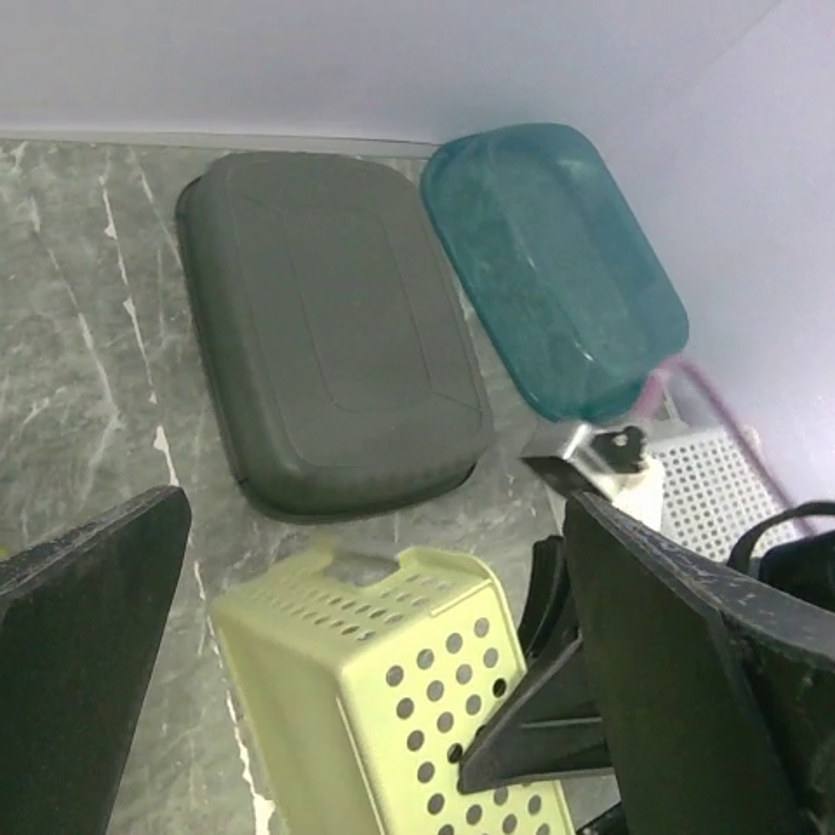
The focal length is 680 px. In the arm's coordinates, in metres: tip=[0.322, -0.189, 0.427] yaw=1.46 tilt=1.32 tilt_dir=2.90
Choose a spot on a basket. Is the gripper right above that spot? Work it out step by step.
Basket: pixel (371, 660)
Where the gripper would land: (142, 656)
Offset right in the image ≈ 0.056 m
Offset up in the image ≈ -0.019 m
Image right, in the arm's axes = (cos(yaw), sin(yaw)) = (cos(1.46), sin(1.46)) = (0.111, 0.994)
Image up, in the arm's axes = (-sin(yaw), cos(yaw)) = (-0.994, 0.111)
Move = offset right × image right + offset up × image up = 0.056 × (0.111, 0.994) + (-0.019) × (-0.994, 0.111) = (0.025, 0.054) m
Goal = tip + move = (0.322, -0.189) + (0.025, 0.054) = (0.347, -0.135) m
Distance to move = √(0.025² + 0.054²) = 0.060 m
Lined up (within 0.02 m)? 0.060 ≥ 0.02, so no
